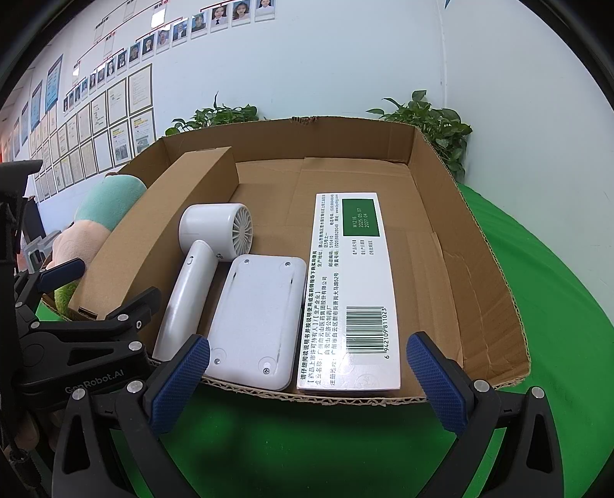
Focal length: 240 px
Does the photo show a cardboard tray? Format: JSON
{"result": true}
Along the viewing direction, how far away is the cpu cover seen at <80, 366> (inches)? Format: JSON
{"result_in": null}
How far is point <435, 385> from me, looking through this camera (inches)? Format: JSON
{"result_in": 2.8}
Less than 10 inches from the camera: is that where point <345, 442> is? Format: JSON
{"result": true}
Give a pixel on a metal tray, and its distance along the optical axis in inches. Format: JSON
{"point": null, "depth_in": null}
